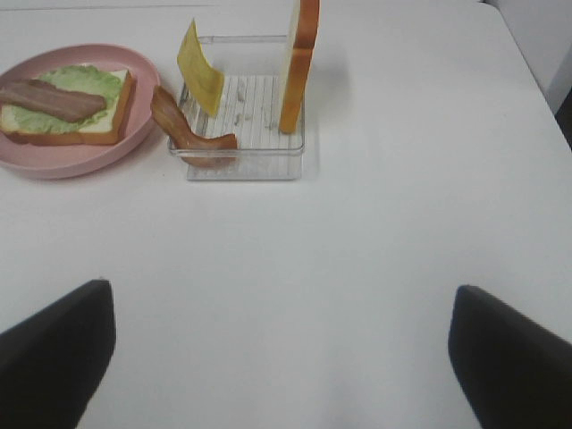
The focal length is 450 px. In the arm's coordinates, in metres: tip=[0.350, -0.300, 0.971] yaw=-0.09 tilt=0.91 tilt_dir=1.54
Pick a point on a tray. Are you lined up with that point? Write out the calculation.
Tray: pixel (269, 154)
Where the gripper would land if lowered vertically: (304, 413)
Gap right in the picture ~ -0.027 m
Gap up in the picture ~ 0.218 m
Picture right, in the arm's axes = (cos(yaw), sin(yaw)) = (cos(-0.09), sin(-0.09)) = (0.996, -0.090)
Picture up, in the arm's axes = (-sin(yaw), cos(yaw)) = (0.090, 0.996)
Move = gap right * picture right + gap up * picture up = -0.027 * (0.996, -0.090) + 0.218 * (0.090, 0.996) = (-0.007, 0.220) m
New position = tip + move = (0.350, -0.300) + (-0.007, 0.220) = (0.343, -0.080) m
Distance to move = sqrt((-0.007)**2 + 0.220**2) = 0.220 m
Lined up (within 0.02 m)? 0.220 >= 0.02, so no
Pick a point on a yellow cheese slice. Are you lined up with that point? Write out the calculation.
Yellow cheese slice: pixel (203, 79)
Where the gripper would land if lowered vertically: (304, 413)
Gap right in the picture ~ -0.106 m
Gap up in the picture ~ 0.348 m
Picture right, in the arm's axes = (cos(yaw), sin(yaw)) = (cos(-0.09), sin(-0.09)) = (0.996, -0.090)
Picture up, in the arm's axes = (-sin(yaw), cos(yaw)) = (0.090, 0.996)
Move = gap right * picture right + gap up * picture up = -0.106 * (0.996, -0.090) + 0.348 * (0.090, 0.996) = (-0.074, 0.356) m
New position = tip + move = (0.350, -0.300) + (-0.074, 0.356) = (0.276, 0.056) m
Distance to move = sqrt((-0.074)**2 + 0.356**2) = 0.364 m
Lined up (within 0.02 m)? 0.364 >= 0.02, so no
